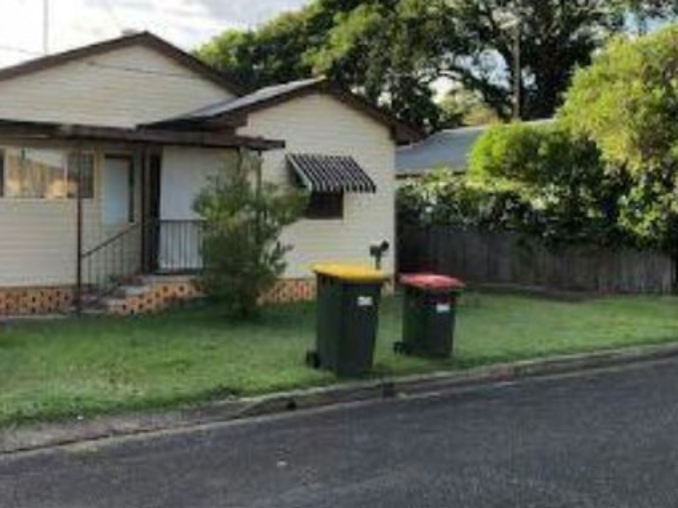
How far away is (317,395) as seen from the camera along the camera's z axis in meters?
11.7

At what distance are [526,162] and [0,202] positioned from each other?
41.2 ft

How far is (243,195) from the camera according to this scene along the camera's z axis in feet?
54.9

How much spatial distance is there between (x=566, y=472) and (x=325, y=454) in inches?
70.8

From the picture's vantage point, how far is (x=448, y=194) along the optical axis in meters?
28.1

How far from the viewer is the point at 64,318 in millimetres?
17450

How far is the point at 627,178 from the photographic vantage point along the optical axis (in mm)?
24659

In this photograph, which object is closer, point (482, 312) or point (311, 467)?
point (311, 467)

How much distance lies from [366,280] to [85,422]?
3.79m

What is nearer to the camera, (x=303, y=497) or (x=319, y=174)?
(x=303, y=497)

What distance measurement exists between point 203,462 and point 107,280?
11212mm

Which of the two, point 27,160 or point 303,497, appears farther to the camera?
point 27,160

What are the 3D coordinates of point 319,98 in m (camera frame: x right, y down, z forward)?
(-0.36, -2.82, 21.65)

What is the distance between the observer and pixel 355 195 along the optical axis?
22454mm

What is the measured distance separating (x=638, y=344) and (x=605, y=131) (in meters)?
8.42

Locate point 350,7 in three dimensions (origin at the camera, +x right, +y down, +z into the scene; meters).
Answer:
(0.52, -10.75, 52.11)

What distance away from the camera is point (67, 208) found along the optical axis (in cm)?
1901

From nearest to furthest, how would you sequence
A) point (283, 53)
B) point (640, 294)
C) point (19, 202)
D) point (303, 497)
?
1. point (303, 497)
2. point (19, 202)
3. point (640, 294)
4. point (283, 53)

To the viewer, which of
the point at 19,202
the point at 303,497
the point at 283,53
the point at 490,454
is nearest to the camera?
the point at 303,497

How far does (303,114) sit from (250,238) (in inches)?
214

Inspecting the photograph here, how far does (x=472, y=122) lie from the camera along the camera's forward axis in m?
63.4

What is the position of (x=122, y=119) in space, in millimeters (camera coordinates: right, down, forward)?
(-3748, -2338, 20557)

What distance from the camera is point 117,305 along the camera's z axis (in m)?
18.4
